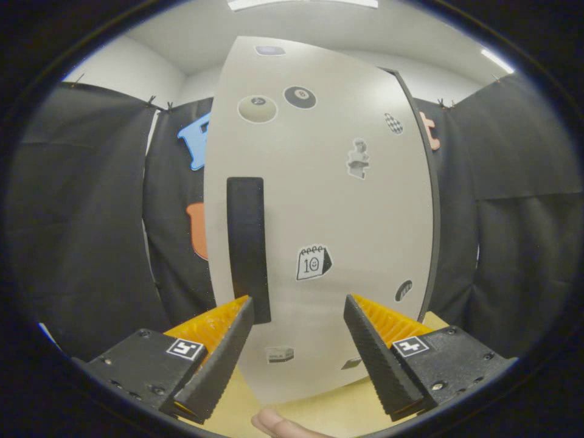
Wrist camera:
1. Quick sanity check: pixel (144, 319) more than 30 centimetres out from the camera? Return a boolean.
true
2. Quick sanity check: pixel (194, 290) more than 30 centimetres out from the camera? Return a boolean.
true
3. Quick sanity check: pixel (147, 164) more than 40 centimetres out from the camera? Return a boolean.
true
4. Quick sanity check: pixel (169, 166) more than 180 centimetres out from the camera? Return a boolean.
false
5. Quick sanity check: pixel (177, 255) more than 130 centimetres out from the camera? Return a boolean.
false
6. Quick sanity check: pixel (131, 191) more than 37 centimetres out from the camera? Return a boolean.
true
